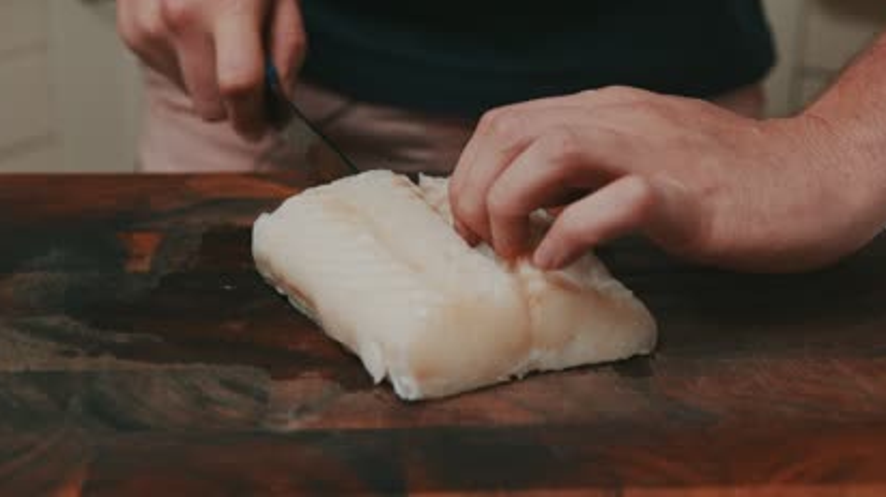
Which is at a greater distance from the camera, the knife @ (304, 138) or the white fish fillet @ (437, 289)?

The knife

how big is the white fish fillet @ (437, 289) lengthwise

Approximately 14.7 cm

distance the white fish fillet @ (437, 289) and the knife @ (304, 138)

Approximately 16.0 cm

